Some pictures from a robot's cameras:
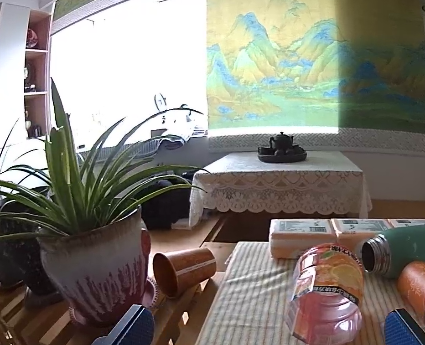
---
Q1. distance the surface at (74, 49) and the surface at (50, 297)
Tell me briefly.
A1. 326.7 cm

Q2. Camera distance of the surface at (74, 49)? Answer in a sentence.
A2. The camera is 282.8 cm from the surface at (74, 49).

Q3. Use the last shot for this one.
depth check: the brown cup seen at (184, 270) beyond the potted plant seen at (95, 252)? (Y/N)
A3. Y

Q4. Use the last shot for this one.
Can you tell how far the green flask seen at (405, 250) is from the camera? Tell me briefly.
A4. Depth: 30.3 cm.

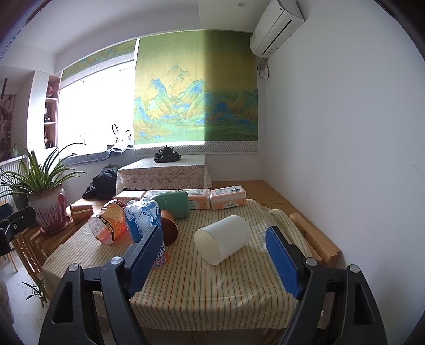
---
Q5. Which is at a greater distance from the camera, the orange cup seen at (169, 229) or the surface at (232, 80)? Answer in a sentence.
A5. The surface at (232, 80) is the farther one.

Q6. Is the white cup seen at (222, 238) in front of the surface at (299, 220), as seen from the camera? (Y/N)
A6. Y

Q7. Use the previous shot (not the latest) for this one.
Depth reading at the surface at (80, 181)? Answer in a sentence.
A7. It's about 35.1 cm away.

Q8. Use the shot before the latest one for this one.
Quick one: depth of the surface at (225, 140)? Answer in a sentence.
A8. It's about 183.1 cm away.

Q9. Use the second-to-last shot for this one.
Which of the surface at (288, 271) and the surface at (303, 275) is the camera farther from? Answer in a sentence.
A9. The surface at (288, 271), it's more distant.

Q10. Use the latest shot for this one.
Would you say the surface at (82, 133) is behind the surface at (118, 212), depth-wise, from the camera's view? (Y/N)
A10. Y

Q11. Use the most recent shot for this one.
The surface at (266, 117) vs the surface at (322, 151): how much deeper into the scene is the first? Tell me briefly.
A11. Around 87.6 cm, I think.

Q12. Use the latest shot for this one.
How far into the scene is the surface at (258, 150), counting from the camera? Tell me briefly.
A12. About 185.3 cm.

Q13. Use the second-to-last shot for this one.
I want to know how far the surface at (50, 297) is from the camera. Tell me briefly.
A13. About 40.0 cm from the camera.

